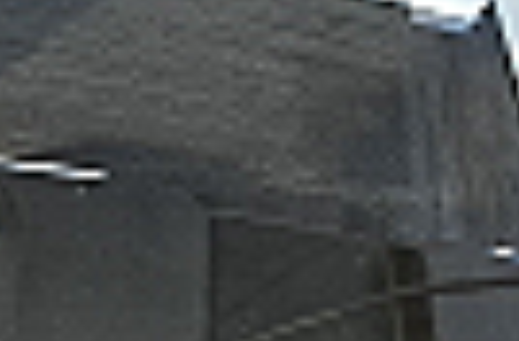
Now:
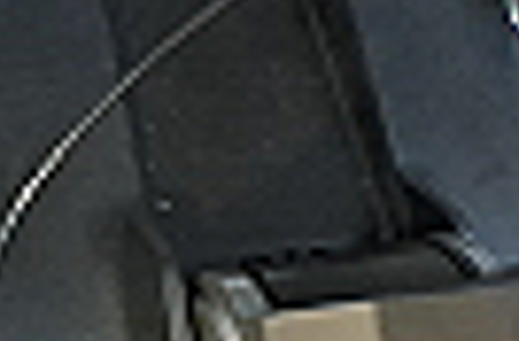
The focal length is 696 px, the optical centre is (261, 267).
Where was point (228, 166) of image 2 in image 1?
out of view
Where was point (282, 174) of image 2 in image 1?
out of view
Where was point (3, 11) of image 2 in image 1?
[119, 248]
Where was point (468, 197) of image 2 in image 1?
out of view
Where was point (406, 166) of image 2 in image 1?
out of view
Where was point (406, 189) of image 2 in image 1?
out of view
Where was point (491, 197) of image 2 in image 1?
out of view
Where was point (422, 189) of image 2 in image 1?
out of view
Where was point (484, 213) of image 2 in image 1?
out of view
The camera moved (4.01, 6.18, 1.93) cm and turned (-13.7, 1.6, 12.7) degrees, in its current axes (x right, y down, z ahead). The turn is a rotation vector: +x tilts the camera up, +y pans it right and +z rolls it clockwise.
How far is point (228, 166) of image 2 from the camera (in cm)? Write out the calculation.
Same point in image 1: out of view, so can't triangulate
Estimated depth ~ 50.5 cm
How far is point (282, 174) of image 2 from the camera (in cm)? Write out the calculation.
Same point in image 1: out of view, so can't triangulate
Estimated depth ~ 51.9 cm
